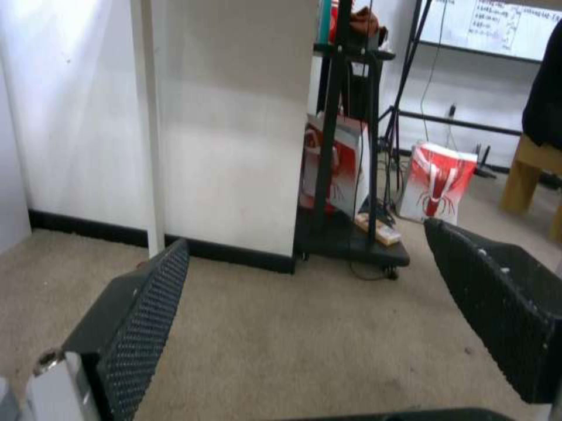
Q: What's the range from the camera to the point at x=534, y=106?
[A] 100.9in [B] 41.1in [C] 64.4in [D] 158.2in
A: [C] 64.4in
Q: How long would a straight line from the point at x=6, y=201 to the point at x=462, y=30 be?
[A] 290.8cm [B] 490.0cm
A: [A] 290.8cm
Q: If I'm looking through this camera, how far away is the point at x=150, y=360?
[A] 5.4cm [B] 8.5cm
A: [B] 8.5cm
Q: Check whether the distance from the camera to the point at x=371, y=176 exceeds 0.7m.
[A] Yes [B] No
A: [A] Yes
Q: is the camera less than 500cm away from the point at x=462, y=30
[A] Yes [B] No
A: [A] Yes
